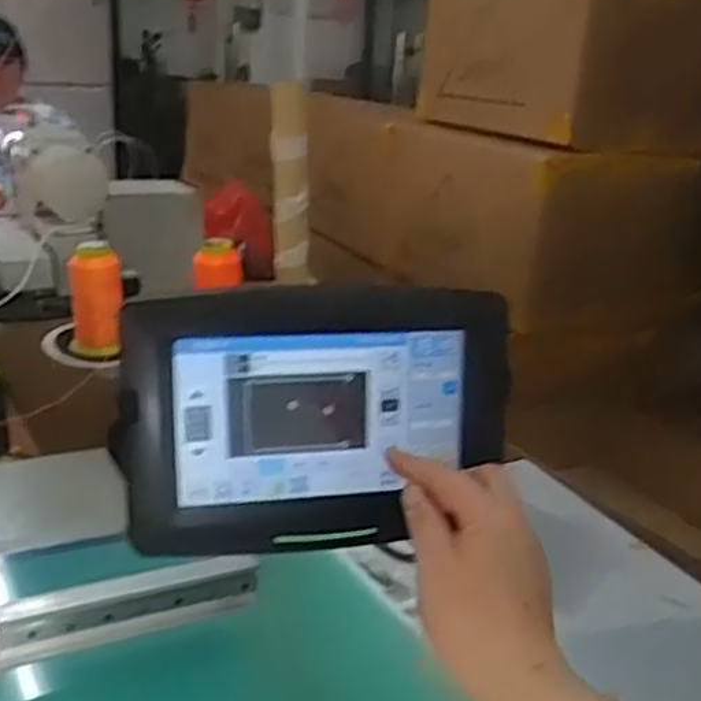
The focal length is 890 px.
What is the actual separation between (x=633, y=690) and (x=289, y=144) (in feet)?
2.80

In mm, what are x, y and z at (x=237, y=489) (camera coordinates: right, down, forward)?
(-59, 72, 457)

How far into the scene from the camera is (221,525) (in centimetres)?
45.5

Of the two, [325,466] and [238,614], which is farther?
[238,614]

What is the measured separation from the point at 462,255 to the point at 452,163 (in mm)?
219

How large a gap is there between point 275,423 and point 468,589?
134 millimetres

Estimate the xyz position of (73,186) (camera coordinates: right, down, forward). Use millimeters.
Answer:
(-541, -318, 1740)

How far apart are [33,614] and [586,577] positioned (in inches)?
39.59

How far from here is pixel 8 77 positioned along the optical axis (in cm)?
258.5

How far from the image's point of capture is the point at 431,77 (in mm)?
2419

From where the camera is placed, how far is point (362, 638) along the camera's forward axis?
632 millimetres

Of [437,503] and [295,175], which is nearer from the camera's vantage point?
[437,503]

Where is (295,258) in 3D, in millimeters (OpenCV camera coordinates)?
(-65, -107, 1047)

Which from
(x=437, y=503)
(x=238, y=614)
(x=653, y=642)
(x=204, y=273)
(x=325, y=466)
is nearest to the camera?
(x=437, y=503)

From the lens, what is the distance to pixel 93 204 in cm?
176.1

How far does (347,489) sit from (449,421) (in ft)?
0.22

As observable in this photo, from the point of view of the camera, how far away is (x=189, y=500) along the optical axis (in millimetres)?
450

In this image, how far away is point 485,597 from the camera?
1.251ft

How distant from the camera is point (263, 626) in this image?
635mm

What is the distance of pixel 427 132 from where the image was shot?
225.3cm

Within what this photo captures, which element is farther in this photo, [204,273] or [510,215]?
[510,215]

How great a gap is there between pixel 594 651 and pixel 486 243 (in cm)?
106.8

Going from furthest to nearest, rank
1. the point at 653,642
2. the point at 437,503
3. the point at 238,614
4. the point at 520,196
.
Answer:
the point at 520,196 > the point at 653,642 > the point at 238,614 > the point at 437,503
